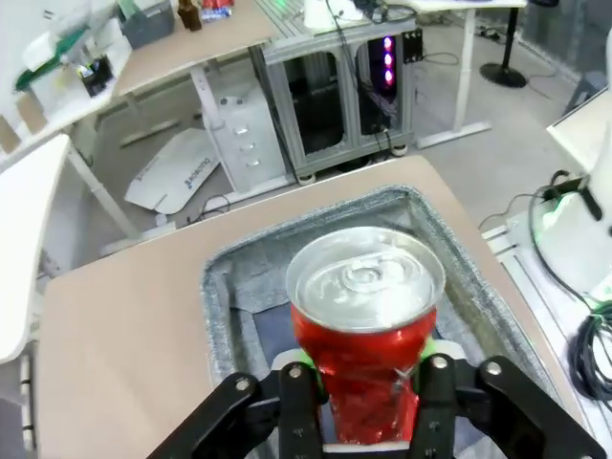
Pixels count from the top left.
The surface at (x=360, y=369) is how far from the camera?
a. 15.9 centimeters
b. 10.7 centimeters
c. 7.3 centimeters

b.

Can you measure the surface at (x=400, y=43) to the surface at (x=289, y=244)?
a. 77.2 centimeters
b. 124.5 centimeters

b.

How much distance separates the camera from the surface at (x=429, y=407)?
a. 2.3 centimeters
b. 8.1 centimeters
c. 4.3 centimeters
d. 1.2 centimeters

b.

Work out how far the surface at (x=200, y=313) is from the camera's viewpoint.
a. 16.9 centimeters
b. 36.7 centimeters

b.

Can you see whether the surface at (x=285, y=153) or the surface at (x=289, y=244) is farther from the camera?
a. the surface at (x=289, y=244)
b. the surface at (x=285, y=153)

b.

